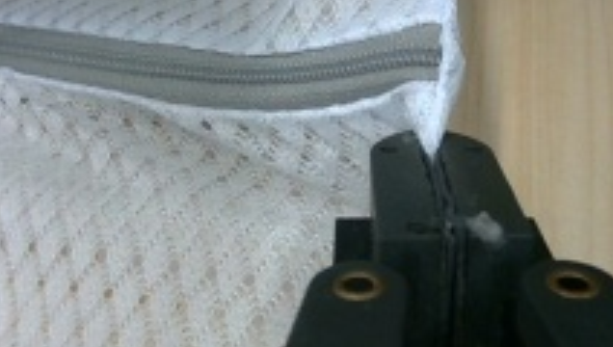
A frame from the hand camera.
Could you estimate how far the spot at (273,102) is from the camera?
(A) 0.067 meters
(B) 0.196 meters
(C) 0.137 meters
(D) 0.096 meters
(C)
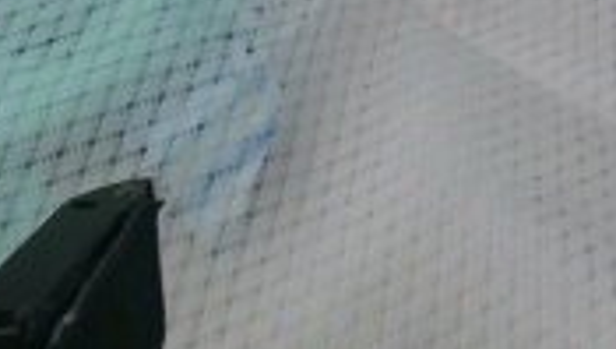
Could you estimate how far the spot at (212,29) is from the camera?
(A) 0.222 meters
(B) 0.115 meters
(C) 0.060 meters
(A)
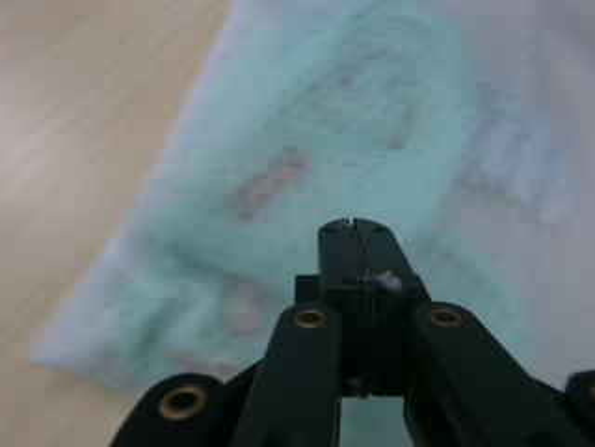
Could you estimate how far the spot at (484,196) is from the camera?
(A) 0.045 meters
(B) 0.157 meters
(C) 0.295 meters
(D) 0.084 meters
(B)
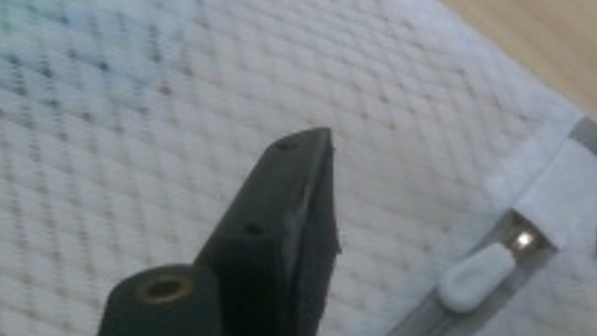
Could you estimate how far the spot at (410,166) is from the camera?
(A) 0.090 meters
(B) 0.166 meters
(B)
